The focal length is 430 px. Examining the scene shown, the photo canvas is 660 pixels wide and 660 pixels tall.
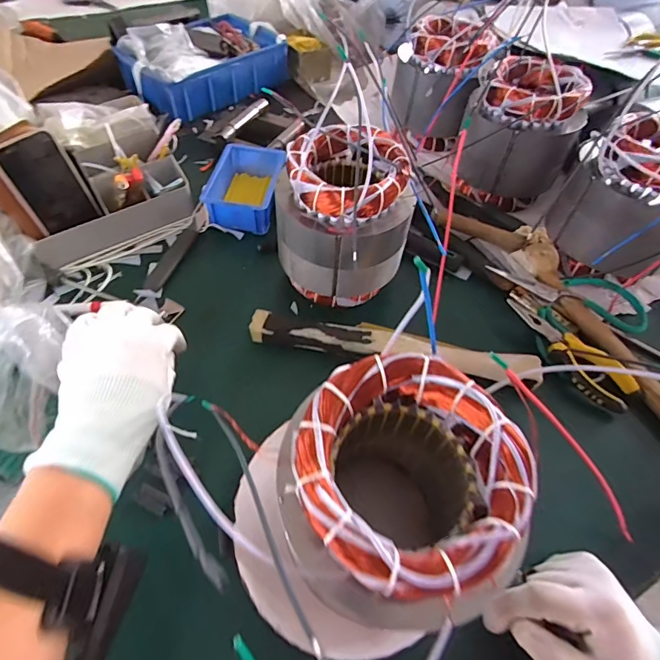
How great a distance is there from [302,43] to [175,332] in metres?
0.814

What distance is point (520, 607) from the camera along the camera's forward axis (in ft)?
1.069

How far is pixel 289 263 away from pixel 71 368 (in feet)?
0.849

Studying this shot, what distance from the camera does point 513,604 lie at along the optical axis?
32.8 cm

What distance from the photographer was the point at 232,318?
53.3cm

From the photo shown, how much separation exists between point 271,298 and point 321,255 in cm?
11.9

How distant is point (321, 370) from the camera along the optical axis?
0.497m

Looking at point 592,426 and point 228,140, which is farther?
point 228,140

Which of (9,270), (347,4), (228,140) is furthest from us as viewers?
(347,4)

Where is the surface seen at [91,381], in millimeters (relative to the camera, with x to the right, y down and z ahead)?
(-182, 38, 318)

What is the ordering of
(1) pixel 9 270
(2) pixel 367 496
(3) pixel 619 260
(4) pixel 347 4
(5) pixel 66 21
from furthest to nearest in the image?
1. (5) pixel 66 21
2. (4) pixel 347 4
3. (3) pixel 619 260
4. (1) pixel 9 270
5. (2) pixel 367 496

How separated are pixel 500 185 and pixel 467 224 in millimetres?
116

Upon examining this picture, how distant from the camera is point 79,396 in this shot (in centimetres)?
31.2

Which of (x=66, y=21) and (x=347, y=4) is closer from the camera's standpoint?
(x=347, y=4)

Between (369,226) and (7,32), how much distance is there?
1027mm

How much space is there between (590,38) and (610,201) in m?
0.589

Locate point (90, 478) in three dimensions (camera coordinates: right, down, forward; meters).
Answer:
(-0.156, 0.095, 0.276)

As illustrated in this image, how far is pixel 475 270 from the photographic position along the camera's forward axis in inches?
23.50

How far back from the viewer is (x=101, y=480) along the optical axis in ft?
0.918

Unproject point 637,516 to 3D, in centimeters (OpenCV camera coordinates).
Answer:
(28.9, 17.4, 43.3)

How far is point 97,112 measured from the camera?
57.6 cm

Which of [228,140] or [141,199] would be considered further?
[228,140]

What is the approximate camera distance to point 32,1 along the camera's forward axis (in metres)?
1.103
